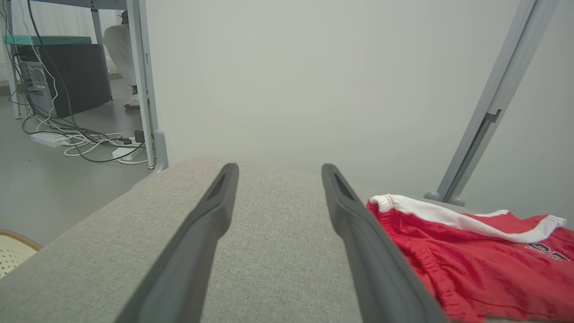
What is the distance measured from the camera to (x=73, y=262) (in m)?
0.21

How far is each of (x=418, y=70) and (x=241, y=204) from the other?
53.6 cm

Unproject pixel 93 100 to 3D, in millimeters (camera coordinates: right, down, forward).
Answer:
(-1506, -436, 1675)

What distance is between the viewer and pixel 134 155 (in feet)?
3.98

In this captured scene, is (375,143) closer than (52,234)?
Yes

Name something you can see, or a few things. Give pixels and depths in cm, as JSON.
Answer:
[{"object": "slanted metal post", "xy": [488, 111], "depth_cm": 53.9}]

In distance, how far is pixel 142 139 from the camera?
48.60 inches

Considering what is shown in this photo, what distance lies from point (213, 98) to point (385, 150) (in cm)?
56.5

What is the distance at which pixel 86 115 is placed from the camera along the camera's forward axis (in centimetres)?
159.9

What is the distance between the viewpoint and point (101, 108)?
1.74m

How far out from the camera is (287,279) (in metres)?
0.21

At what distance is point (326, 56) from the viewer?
586 mm

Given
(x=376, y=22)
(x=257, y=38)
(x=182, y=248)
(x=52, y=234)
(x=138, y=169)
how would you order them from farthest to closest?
(x=138, y=169), (x=52, y=234), (x=257, y=38), (x=376, y=22), (x=182, y=248)

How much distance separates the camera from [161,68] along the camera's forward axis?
738 millimetres

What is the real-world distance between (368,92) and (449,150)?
277 mm

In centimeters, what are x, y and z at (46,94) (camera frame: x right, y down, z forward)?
(-150.2, -38.8, 131.0)

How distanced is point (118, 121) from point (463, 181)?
1.93m

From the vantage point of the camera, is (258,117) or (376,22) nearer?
(376,22)
